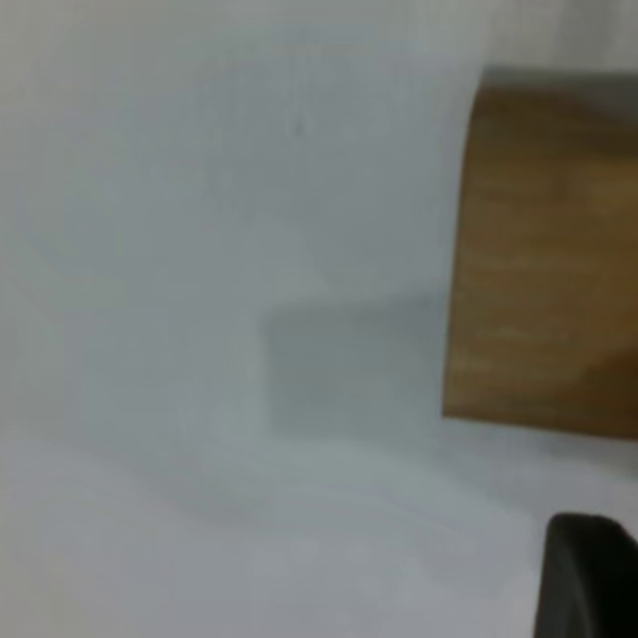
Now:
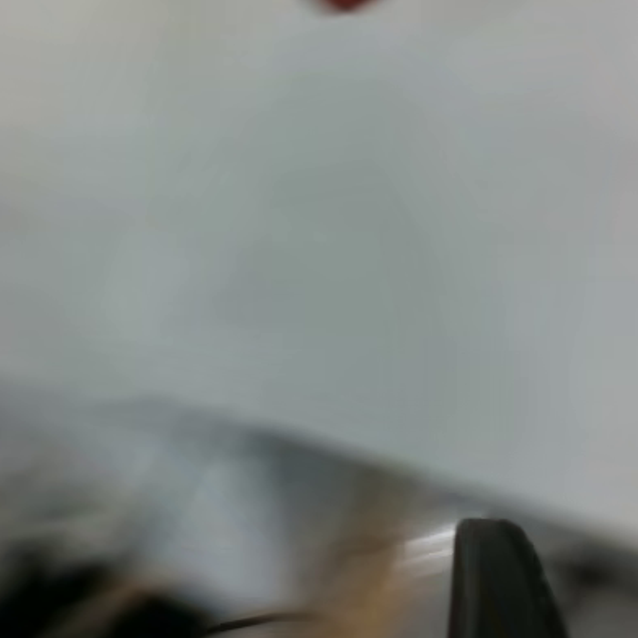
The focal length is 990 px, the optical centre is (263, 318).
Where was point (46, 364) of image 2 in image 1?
out of view
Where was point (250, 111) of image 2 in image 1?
out of view
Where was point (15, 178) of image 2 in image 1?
out of view
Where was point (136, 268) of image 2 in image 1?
out of view
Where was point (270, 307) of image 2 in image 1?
out of view
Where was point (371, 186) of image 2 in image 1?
out of view
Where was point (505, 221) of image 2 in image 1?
out of view
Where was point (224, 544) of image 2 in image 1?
out of view
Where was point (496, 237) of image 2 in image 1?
out of view
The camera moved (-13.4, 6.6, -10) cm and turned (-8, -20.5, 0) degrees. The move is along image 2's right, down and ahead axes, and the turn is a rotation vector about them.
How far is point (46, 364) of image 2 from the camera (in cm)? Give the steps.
In image 1: out of view, so can't triangulate
Estimated depth ~ 54.5 cm
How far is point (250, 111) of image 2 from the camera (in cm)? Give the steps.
In image 1: out of view, so can't triangulate
Estimated depth ~ 38.2 cm
